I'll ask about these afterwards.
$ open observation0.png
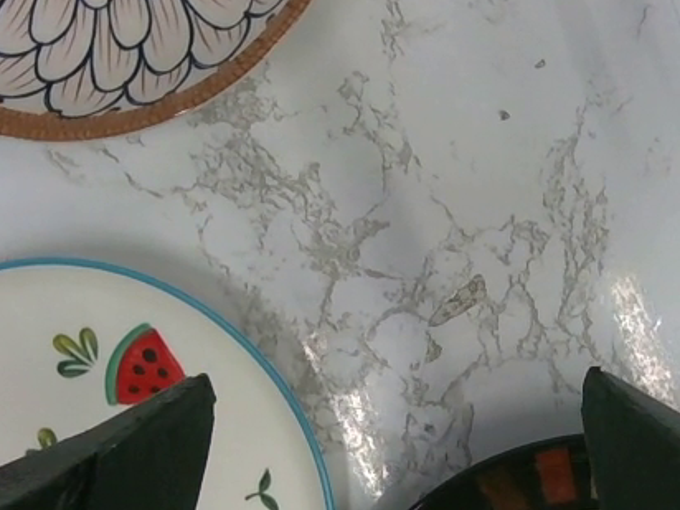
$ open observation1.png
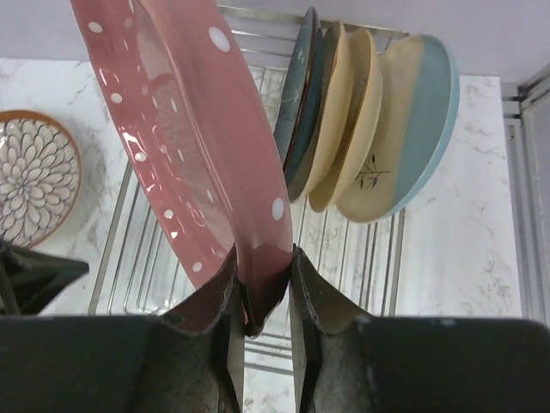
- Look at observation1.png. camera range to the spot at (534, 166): 50.8 centimeters
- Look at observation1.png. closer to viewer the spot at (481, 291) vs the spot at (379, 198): The spot at (379, 198)
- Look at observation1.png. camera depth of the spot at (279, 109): 46.3 centimeters
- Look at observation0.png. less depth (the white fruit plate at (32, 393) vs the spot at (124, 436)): The spot at (124, 436)
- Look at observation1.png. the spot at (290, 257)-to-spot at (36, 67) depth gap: 40.5 centimeters
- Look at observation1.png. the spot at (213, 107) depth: 9.4 centimeters
